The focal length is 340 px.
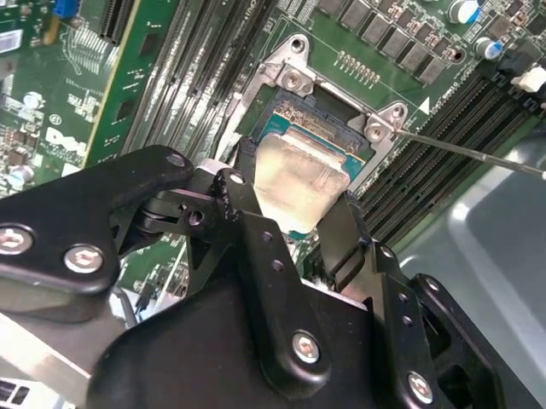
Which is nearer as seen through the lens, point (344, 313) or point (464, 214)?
point (344, 313)

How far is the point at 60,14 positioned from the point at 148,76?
36mm

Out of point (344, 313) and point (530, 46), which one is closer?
point (344, 313)

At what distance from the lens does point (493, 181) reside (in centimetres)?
17.5

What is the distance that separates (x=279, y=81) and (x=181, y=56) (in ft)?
0.140

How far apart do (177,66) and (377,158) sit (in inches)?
4.06

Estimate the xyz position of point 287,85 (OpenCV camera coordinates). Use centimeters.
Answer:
(0.7, -5.0, 14.5)

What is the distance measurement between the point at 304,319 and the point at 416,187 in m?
0.136

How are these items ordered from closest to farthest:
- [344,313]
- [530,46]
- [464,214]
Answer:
[344,313]
[530,46]
[464,214]

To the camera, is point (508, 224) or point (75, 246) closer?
point (75, 246)

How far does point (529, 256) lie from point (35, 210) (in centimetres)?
17.6

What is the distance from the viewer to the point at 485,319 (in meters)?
0.146

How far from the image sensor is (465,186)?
0.592ft

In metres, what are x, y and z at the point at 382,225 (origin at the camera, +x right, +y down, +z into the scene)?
(0.064, 0.013, 0.194)

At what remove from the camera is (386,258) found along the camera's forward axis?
0.384ft

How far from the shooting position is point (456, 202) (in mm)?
186

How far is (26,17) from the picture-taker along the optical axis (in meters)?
0.113

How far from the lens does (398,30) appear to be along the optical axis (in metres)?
0.134

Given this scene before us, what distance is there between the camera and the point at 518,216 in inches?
6.15

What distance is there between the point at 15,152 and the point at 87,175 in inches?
4.85

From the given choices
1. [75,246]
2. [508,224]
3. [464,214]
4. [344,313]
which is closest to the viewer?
[75,246]

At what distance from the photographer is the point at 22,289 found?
0.054m

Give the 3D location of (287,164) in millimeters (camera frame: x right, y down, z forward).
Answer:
(7, -16, 141)
